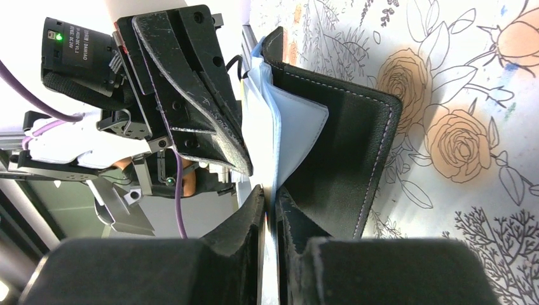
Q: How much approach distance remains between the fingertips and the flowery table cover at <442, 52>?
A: 17 millimeters.
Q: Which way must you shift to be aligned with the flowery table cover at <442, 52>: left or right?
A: Right.
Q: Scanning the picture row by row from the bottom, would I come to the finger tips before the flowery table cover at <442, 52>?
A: Yes.
